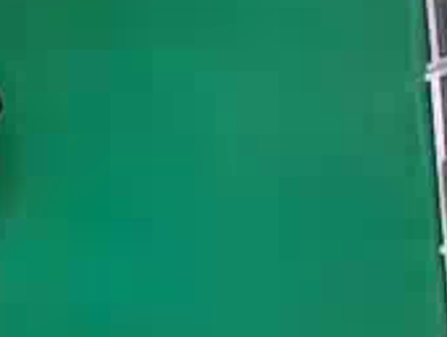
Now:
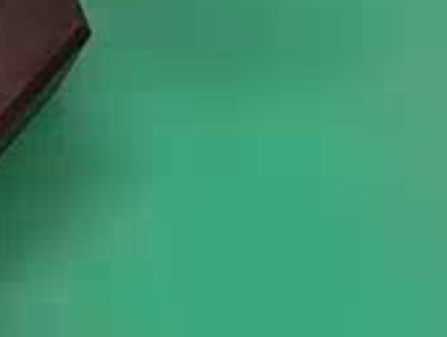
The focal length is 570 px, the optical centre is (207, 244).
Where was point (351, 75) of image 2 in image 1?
[158, 99]
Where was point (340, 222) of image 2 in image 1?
[154, 199]
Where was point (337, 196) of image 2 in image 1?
[151, 181]
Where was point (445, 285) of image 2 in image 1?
[233, 239]
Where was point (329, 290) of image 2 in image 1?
[148, 245]
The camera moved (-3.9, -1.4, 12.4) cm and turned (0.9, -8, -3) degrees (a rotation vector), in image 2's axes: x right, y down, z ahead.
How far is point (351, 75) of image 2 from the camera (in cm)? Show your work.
In image 1: (158, 99)
Lens distortion: small
Corrected for the turn = (158, 99) rotated by (-0.9, 8, 3) degrees = (245, 108)
Parallax in x = 245 - 351 = -106 px
Pixels from centre = 245 - 207 = 38 px
Depth = (focal length * move right - pixels from centre * move ahead) / parallax = (570 * (-3.9) - 38 * 12.4) / (-106) = (-2223 - 471.2) / (-106) = -2694.2 / (-106) = 25.4 cm
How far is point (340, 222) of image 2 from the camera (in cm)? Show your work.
In image 1: (154, 199)
Lens distortion: small
Corrected for the turn = (154, 199) rotated by (-0.9, 8, 3) degrees = (236, 208)
Parallax in x = 236 - 340 = -104 px
Pixels from centre = 236 - 207 = 29 px
Depth = (focal length * move right - pixels from centre * move ahead) / parallax = (570 * (-3.9) - 29 * 12.4) / (-104) = (-2223 - 359.6) / (-104) = -2582.6 / (-104) = 24.8 cm
